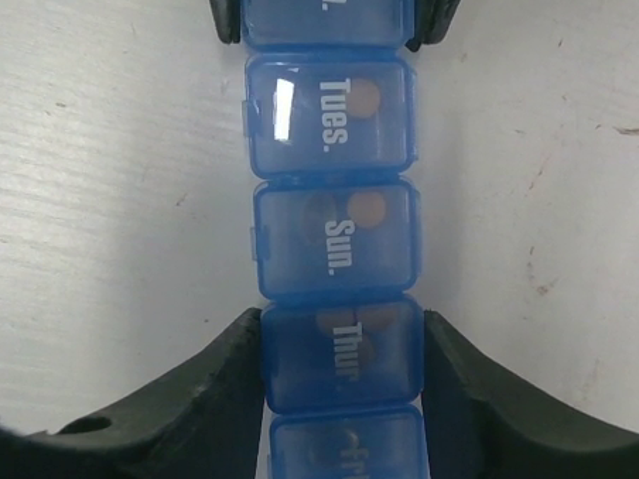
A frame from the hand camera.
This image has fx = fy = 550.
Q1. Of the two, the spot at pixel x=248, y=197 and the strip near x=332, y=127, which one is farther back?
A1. The spot at pixel x=248, y=197

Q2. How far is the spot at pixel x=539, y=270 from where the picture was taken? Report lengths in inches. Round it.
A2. 6 in

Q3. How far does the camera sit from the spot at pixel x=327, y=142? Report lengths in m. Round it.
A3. 0.13 m

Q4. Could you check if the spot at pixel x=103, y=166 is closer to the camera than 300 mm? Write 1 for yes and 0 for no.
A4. 1

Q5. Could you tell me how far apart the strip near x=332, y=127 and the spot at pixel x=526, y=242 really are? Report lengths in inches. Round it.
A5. 3 in

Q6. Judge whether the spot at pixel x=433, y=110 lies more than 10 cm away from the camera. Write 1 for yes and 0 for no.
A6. 1

